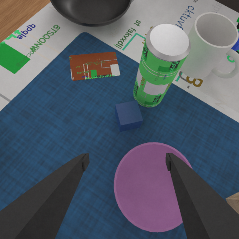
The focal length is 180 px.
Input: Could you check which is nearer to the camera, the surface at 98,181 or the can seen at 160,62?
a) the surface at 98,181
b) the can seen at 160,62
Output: b) the can seen at 160,62
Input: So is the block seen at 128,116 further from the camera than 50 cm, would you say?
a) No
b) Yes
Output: a) No
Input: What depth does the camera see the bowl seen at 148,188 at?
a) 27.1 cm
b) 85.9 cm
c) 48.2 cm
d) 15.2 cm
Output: a) 27.1 cm
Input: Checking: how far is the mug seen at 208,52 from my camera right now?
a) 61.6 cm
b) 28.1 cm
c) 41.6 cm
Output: b) 28.1 cm
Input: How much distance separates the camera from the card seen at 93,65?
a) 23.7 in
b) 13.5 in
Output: b) 13.5 in
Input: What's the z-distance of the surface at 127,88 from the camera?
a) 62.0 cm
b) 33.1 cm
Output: b) 33.1 cm
